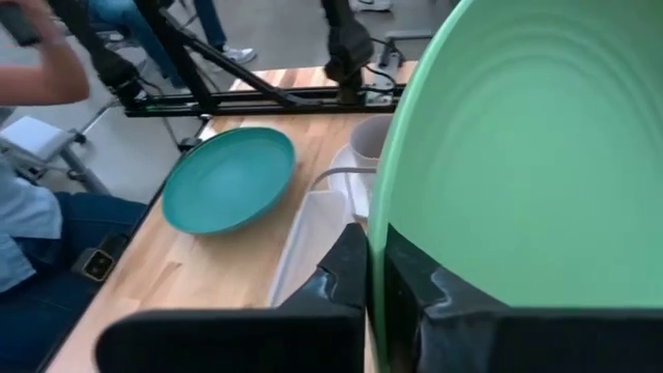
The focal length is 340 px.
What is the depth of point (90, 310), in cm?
56.4
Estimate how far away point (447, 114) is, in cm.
13.2
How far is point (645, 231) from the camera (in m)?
0.164
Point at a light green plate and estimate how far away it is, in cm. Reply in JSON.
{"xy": [519, 187], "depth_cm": 14.9}
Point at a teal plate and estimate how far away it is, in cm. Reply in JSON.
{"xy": [229, 181], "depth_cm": 65.3}
